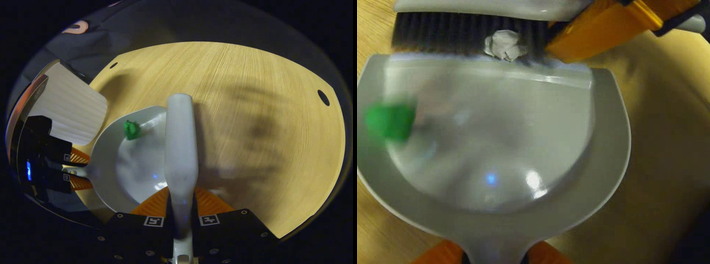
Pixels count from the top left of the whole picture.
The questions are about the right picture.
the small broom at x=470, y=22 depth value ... 15.0 cm.
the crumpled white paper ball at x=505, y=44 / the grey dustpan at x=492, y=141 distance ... 8.3 cm.
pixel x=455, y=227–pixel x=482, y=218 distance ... 2.2 cm.
